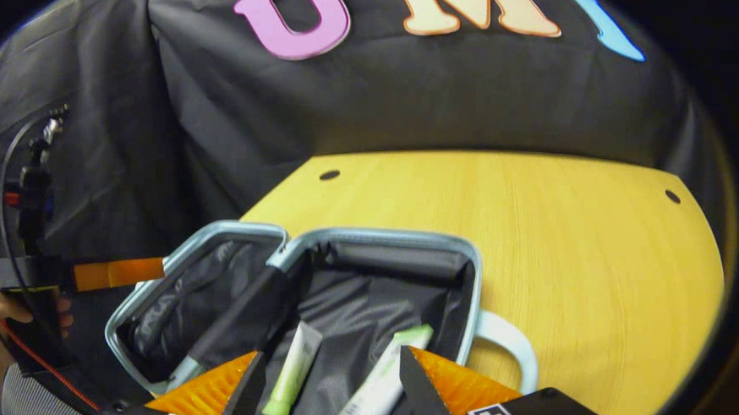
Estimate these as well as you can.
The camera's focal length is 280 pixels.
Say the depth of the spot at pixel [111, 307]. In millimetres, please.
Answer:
Its depth is about 557 millimetres.
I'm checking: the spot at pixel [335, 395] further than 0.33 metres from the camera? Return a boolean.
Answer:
false
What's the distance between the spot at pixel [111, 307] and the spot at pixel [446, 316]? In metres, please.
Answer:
Around 1.057 metres, point to point.
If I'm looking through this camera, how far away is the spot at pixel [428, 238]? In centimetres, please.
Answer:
Depth: 32.0 centimetres.
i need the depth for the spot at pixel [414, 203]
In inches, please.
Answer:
Looks like 20.2 inches.
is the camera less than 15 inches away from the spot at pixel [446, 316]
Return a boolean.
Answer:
true
